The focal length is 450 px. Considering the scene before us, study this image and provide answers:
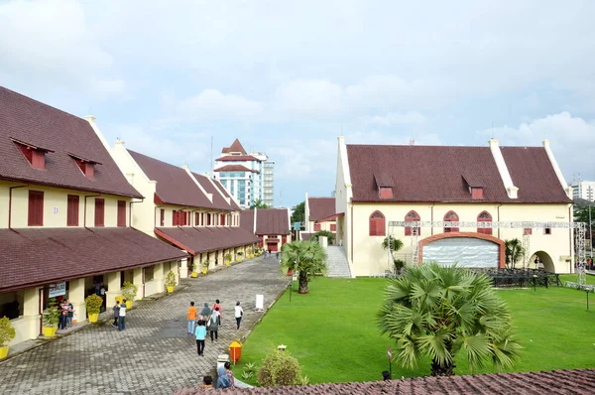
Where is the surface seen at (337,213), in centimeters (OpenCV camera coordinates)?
(398, 162, 4434)

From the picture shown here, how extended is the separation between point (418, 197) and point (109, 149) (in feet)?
82.2

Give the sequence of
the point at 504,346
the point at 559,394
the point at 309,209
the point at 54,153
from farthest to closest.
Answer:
the point at 309,209
the point at 54,153
the point at 504,346
the point at 559,394

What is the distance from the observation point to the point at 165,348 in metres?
16.2

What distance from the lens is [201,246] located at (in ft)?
119

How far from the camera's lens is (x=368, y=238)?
38.8 metres

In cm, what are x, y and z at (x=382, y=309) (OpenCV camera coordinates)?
(246, 323, 1298)

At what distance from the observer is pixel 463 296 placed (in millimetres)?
11938

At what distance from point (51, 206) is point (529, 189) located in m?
38.1

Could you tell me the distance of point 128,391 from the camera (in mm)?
12094

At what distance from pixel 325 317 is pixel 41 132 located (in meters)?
17.1

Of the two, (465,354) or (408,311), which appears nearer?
(408,311)

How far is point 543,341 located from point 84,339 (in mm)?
17589

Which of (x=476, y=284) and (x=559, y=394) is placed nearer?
(x=559, y=394)

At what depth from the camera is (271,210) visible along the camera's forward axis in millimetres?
72250

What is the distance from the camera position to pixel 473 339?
11227 mm

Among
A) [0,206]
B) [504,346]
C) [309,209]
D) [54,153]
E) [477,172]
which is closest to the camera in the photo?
[504,346]

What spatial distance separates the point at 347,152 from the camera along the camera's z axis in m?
42.4

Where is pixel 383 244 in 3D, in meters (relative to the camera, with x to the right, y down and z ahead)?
(7.29, 4.01, 38.09)

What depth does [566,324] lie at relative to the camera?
2034cm

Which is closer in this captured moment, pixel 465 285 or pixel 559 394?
pixel 559 394

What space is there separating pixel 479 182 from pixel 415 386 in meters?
35.5

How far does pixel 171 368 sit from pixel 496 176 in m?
36.0
